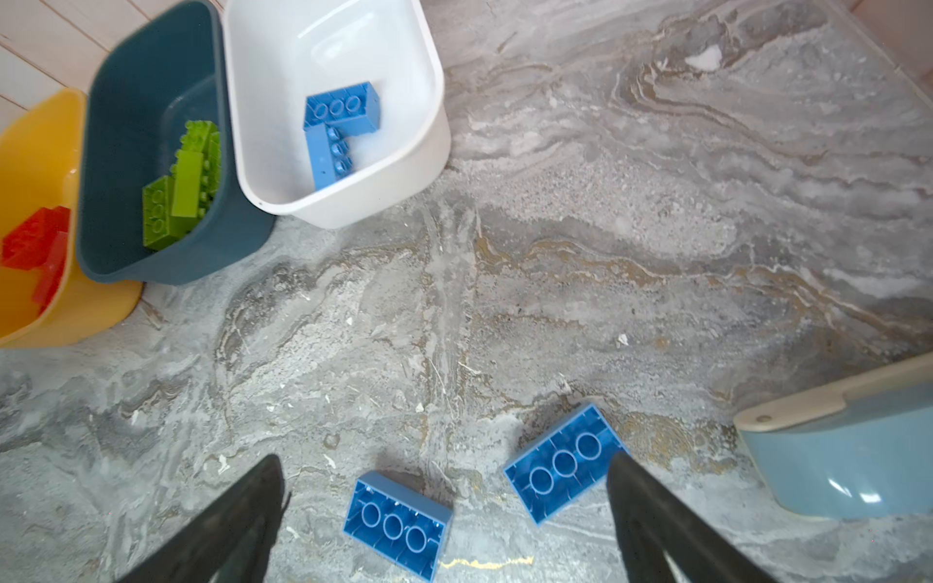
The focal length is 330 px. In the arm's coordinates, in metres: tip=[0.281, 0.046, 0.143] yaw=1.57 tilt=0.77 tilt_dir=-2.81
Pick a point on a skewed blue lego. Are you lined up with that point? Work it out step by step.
Skewed blue lego: at (561, 464)
Spot straight below the gripper: (510, 419)
Error right in the picture ≈ 0.031 m
Error up in the picture ≈ -0.019 m
Picture right, in the arm's axes = (cos(yaw), sin(yaw)) = (cos(1.57), sin(1.57)) = (0.001, 1.000)
Picture up, in the arm's axes = (-sin(yaw), cos(yaw)) = (-1.000, 0.001)
Move = error right · picture right + error up · picture up = 0.031 · (0.001, 1.000) + (-0.019) · (-1.000, 0.001) = (0.019, 0.031) m
Target = tip + move = (0.281, 0.046) + (0.019, 0.031) = (0.300, 0.077) m
Distance to move = √(0.019² + 0.031²) = 0.036 m
Lined up (within 0.02 m)? 0.036 ≥ 0.02, so no
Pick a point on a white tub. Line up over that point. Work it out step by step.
White tub: at (302, 47)
Spot straight below the gripper: (510, 419)
Error right in the picture ≈ -0.196 m
Error up in the picture ≈ 0.335 m
Picture right, in the arm's axes = (cos(yaw), sin(yaw)) = (cos(1.57), sin(1.57)) = (0.001, 1.000)
Picture up, in the arm's axes = (-sin(yaw), cos(yaw)) = (-1.000, 0.001)
Move = error right · picture right + error up · picture up = -0.196 · (0.001, 1.000) + 0.335 · (-1.000, 0.001) = (-0.335, -0.196) m
Target = tip + move = (0.281, 0.046) + (-0.335, -0.196) = (-0.054, -0.150) m
Distance to move = √((-0.335)² + (-0.196)²) = 0.388 m
Lined up before moving (within 0.02 m)? 0.388 ≥ 0.02, so no
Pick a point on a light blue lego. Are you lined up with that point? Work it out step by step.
Light blue lego: at (345, 108)
Spot straight below the gripper: (510, 419)
Error right in the picture ≈ -0.126 m
Error up in the picture ≈ 0.235 m
Picture right, in the arm's axes = (cos(yaw), sin(yaw)) = (cos(1.57), sin(1.57)) = (0.001, 1.000)
Picture up, in the arm's axes = (-sin(yaw), cos(yaw)) = (-1.000, 0.001)
Move = error right · picture right + error up · picture up = -0.126 · (0.001, 1.000) + 0.235 · (-1.000, 0.001) = (-0.235, -0.126) m
Target = tip + move = (0.281, 0.046) + (-0.235, -0.126) = (0.046, -0.080) m
Distance to move = √((-0.235)² + (-0.126)²) = 0.267 m
Lined up (within 0.02 m)? 0.267 ≥ 0.02, so no
